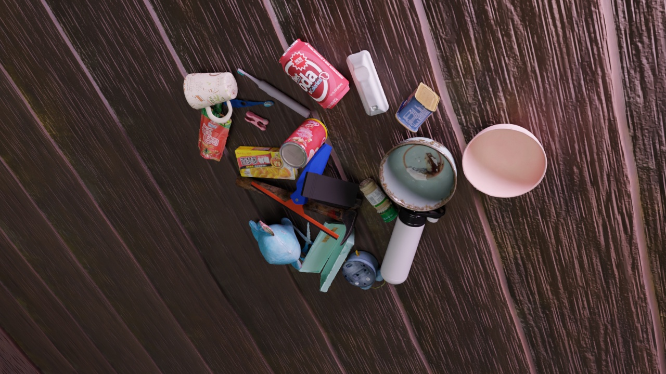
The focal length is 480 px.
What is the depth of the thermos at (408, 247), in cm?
112.9
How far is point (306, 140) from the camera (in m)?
1.008
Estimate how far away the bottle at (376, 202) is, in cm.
110.6
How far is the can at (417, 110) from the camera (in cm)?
92.4
